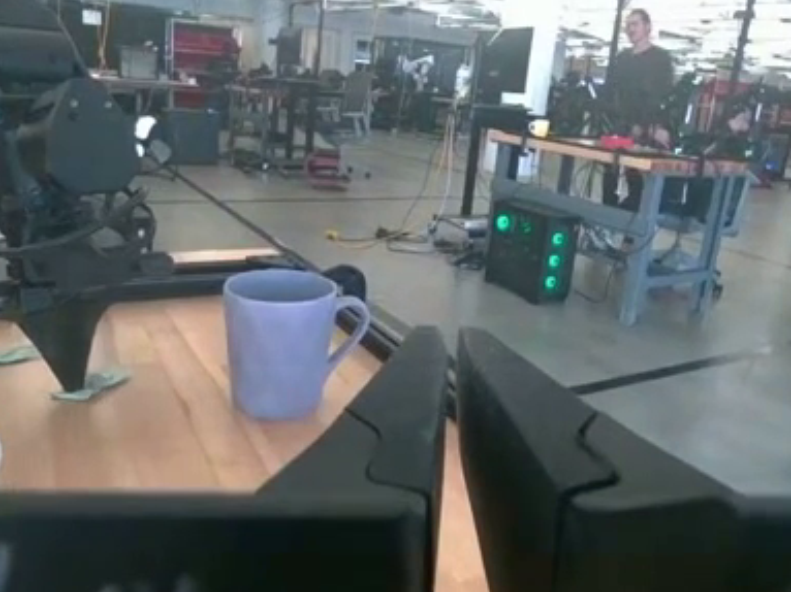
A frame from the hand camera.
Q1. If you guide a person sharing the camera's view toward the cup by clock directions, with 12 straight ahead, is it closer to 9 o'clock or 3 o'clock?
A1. 9 o'clock.

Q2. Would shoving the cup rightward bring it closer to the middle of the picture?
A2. Yes.

